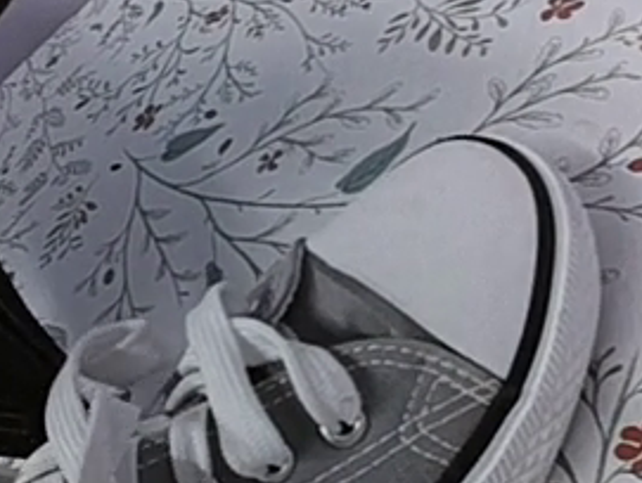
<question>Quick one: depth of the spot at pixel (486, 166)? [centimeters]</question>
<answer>18.4 cm or so.</answer>
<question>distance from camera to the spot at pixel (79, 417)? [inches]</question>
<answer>Its depth is about 5.8 in.</answer>
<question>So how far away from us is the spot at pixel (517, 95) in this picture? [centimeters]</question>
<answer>Close to 26.1 cm.</answer>
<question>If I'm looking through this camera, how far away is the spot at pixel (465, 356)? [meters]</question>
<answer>Looks like 0.162 m.</answer>
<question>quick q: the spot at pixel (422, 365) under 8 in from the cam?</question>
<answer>Yes.</answer>
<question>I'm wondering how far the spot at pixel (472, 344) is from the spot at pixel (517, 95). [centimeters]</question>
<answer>That's roughly 12.5 cm.</answer>
